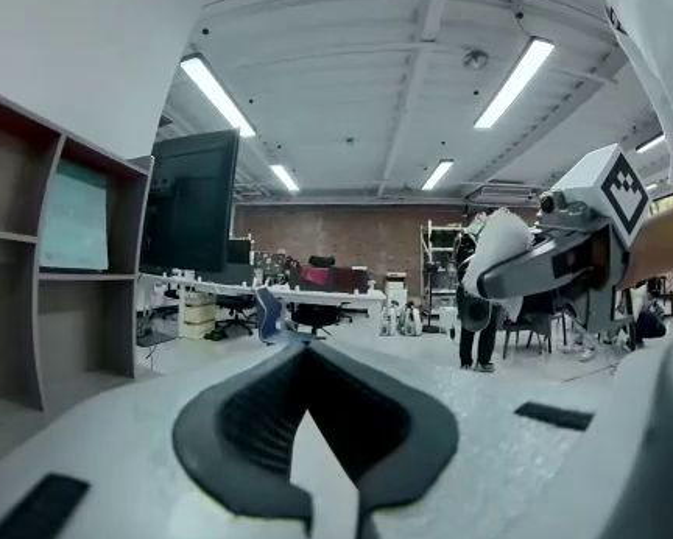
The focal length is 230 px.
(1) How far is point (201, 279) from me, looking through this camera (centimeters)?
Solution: About 257.5 cm
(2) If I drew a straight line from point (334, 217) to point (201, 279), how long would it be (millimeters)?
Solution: About 3105 mm
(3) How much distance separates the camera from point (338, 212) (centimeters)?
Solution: About 492.5 cm
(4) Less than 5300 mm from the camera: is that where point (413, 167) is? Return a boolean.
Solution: True
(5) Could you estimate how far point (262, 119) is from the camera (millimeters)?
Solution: About 2548 mm
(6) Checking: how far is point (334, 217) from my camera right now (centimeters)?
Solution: About 493.1 cm
